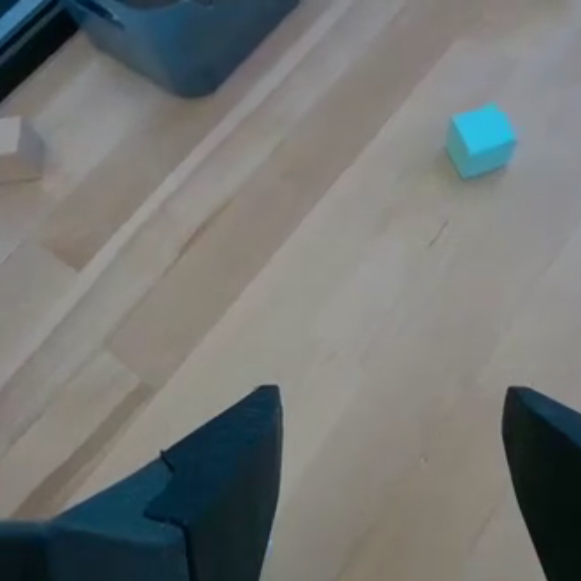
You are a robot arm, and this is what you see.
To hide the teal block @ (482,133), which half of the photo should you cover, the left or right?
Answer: right
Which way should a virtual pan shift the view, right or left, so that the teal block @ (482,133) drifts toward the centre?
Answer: right
